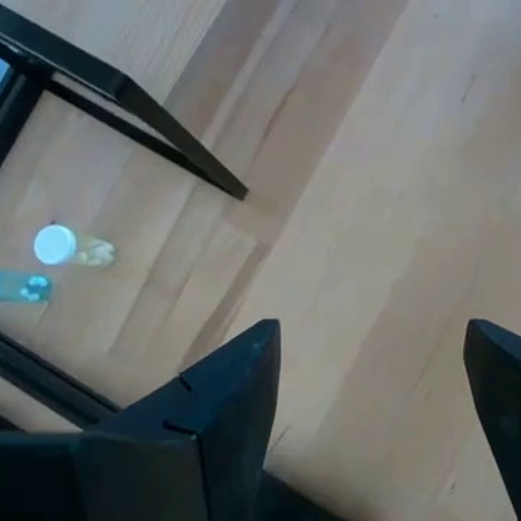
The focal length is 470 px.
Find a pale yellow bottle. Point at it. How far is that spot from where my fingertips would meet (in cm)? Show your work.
Where the fingertips would meet: pixel (369, 347), depth ≈ 11.0 cm
Pale yellow bottle: pixel (64, 246), depth ≈ 31.0 cm
Forward = object depth - fingertip depth = 31.0 - 11.0 = 20.0 cm
Right of the fingertips ≈ -18.5 cm
Down from the fingertips ≈ -3.2 cm
Distance = sqrt(forward^2 + right^2 + down^2) = sqrt(20.0^2 + (-18.5)^2 + (-3.2)^2) = 27.4 cm
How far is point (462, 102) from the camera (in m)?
0.35
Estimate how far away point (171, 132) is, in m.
0.24
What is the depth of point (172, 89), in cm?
22.2
